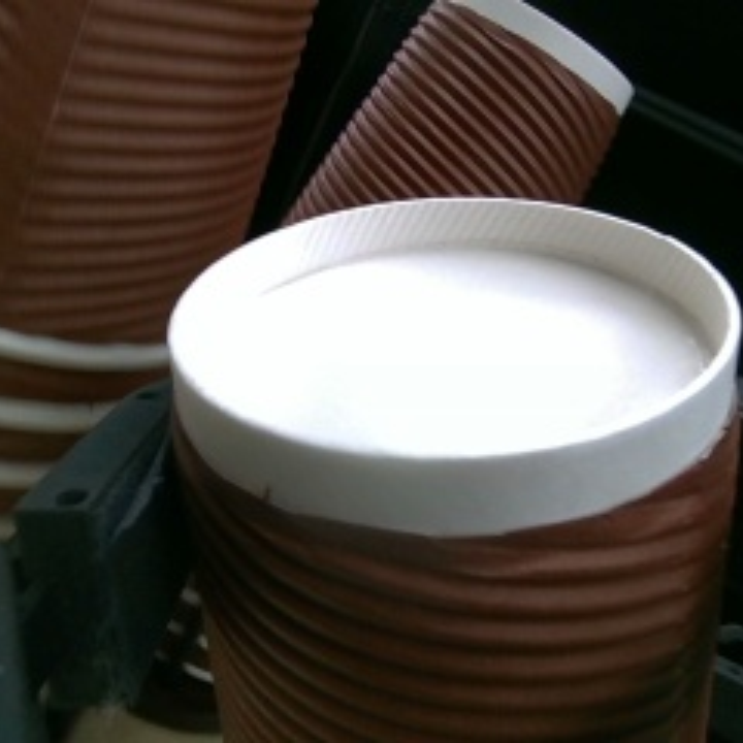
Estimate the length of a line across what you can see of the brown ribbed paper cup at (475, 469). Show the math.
True span ~ 5.9 cm
Edge pixels: (181, 469), (735, 469)
Apparent span = 735 - 181 = 554 px
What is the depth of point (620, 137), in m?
1.262
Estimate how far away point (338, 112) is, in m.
1.443
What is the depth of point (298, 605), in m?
0.065
